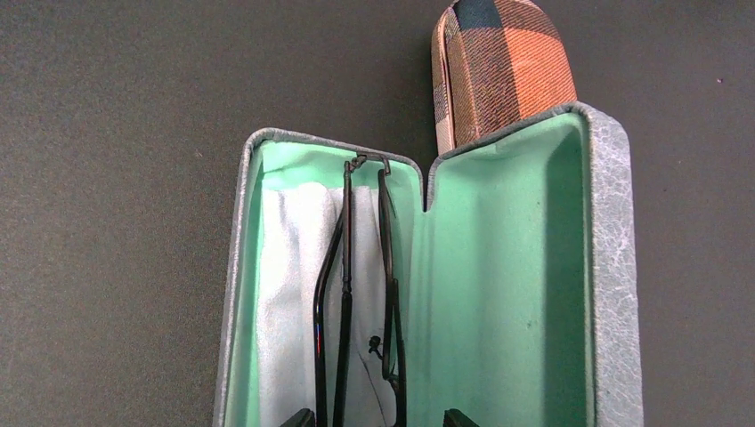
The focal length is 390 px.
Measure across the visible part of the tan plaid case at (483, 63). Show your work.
True size ≈ 5.9 cm
Opposite edges: (433, 83), (558, 34)
Size in pixels = √((558 − 433)² + (83 − 34)²) = 134 px
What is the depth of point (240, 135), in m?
0.135
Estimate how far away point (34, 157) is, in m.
0.107
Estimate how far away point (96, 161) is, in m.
0.114
